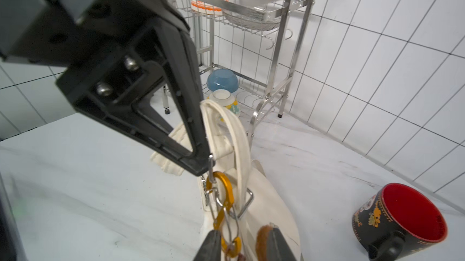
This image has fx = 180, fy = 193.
Compute the lateral displacement of the black mug from the center of the fingertips. About 25.6cm right.
What forward distance along the gripper's pointing direction separates the fingertips from the black mug? 15.5cm.
